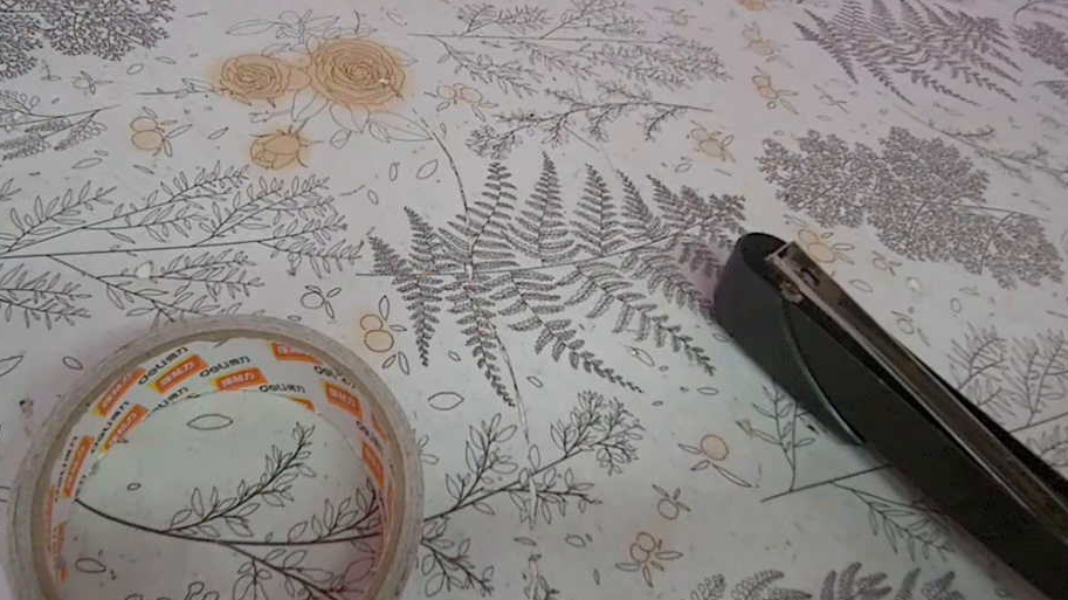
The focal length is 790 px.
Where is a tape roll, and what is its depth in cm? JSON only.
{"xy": [218, 496], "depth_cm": 20.2}
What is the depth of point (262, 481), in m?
0.21
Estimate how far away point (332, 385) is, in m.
0.21
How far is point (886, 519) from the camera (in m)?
0.23
